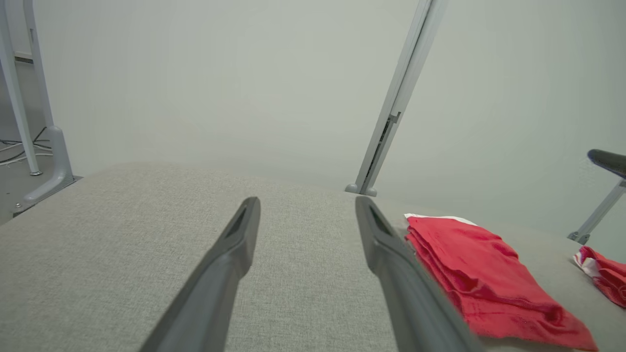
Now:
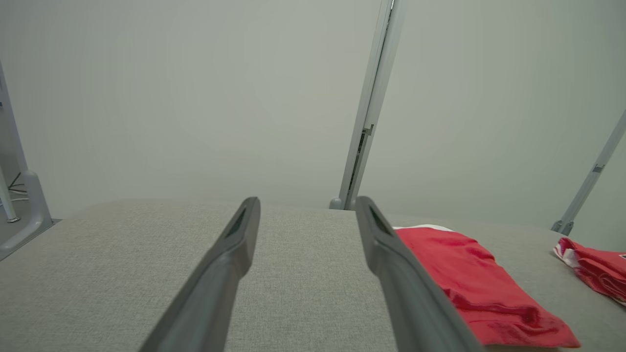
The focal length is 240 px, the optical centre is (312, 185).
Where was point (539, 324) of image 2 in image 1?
[561, 323]
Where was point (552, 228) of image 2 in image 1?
[568, 237]
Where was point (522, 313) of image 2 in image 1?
[545, 310]
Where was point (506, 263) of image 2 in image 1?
[525, 264]
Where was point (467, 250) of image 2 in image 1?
[492, 245]
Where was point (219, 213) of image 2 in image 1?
[243, 184]
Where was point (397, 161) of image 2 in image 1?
[419, 152]
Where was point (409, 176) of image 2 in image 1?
[429, 169]
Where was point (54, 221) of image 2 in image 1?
[75, 178]
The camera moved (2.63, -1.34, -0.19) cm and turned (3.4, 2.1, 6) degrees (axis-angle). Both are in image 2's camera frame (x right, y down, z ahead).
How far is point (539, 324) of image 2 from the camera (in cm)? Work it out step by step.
Same point in image 1: (561, 323)
Lens distortion: too large to triangulate
Depth ≈ 21.6 cm
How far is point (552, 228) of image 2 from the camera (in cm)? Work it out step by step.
Same point in image 1: (568, 237)
Lens distortion: too large to triangulate
Depth ≈ 101.3 cm
